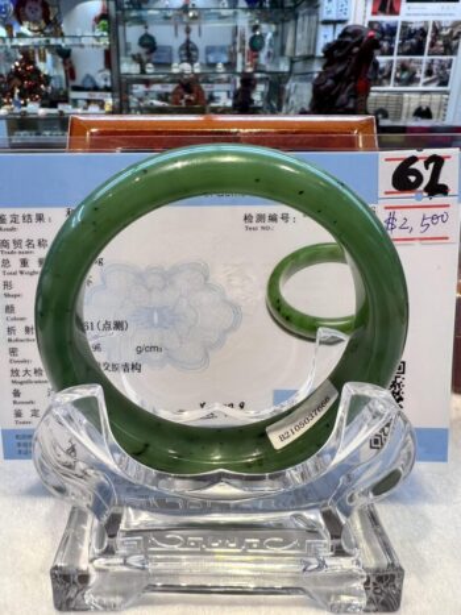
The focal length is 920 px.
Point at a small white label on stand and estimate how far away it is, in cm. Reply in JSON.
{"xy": [302, 416], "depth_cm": 22.4}
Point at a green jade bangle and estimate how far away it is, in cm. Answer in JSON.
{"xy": [196, 182], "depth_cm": 19.8}
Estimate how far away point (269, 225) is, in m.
0.24
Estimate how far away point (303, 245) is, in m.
0.24
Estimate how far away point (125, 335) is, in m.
0.24
